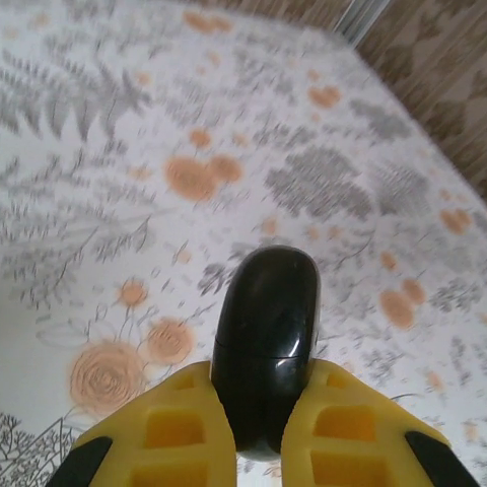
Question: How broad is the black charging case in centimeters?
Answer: 1.9 centimetres

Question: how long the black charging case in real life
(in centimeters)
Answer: 4.3 centimetres

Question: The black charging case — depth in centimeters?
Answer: 7.4 centimetres

